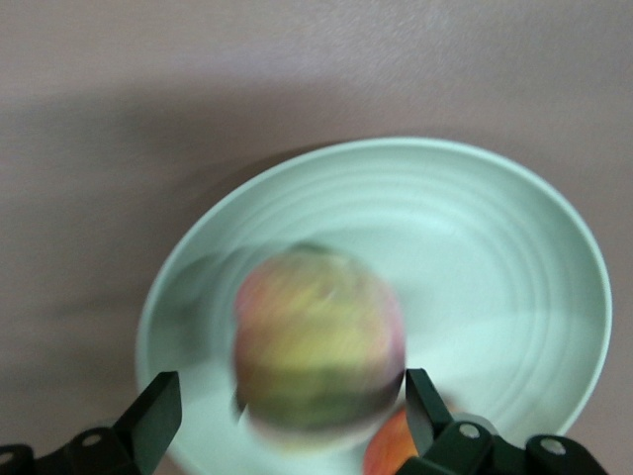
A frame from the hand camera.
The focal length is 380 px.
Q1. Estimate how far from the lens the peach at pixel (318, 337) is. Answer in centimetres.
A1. approximately 13.8 cm

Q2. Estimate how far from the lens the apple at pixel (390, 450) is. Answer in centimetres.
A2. approximately 19.6 cm

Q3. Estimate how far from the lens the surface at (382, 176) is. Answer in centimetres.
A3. approximately 17.2 cm

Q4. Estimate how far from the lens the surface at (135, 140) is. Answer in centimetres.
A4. approximately 16.5 cm

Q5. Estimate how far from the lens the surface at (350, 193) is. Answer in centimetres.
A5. approximately 17.4 cm

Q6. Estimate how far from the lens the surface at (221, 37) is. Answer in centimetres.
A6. approximately 15.3 cm

